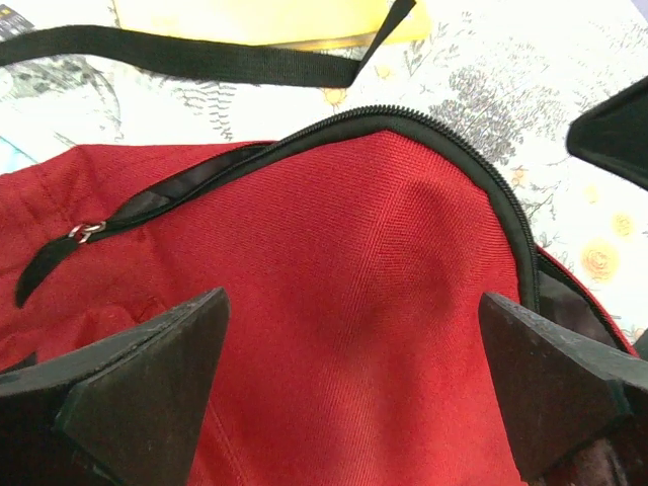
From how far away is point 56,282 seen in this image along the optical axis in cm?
20.7

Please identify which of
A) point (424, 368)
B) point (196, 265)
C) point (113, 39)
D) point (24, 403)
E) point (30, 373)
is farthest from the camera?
point (113, 39)

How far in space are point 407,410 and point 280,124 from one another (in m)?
0.200

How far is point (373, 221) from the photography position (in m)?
0.146

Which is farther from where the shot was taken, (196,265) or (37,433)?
(196,265)

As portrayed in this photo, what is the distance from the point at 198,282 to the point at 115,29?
0.167 meters

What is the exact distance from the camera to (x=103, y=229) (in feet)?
0.708

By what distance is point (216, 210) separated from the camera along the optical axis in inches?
7.43

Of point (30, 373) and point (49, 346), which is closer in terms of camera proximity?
point (30, 373)

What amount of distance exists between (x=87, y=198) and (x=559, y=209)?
318 mm

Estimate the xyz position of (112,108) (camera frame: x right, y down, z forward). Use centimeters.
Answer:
(-12.5, -8.0, 26.8)

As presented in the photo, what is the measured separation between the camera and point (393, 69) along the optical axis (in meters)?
0.326

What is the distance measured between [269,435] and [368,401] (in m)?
0.051

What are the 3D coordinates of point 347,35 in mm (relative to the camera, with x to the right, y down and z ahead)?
(18, -149, 314)

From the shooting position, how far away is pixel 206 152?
192mm

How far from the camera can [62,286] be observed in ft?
0.680

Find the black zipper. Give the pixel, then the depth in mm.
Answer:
(492, 172), 146 mm

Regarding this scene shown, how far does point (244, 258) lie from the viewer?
0.182 m
